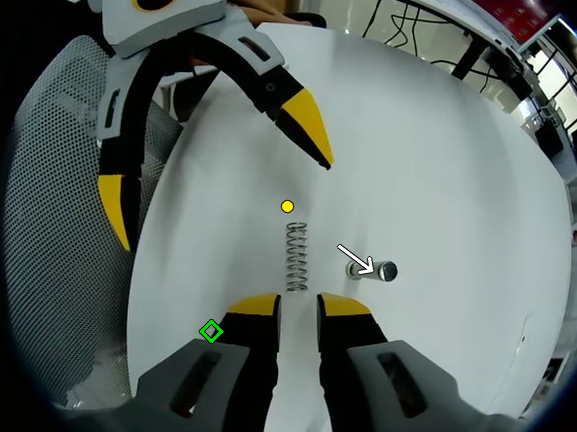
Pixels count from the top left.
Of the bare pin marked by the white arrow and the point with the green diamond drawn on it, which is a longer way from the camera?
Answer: The point with the green diamond drawn on it
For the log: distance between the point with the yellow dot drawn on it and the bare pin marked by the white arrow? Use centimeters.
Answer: 8.4 cm
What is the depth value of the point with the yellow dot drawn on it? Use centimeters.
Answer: 16.5 cm
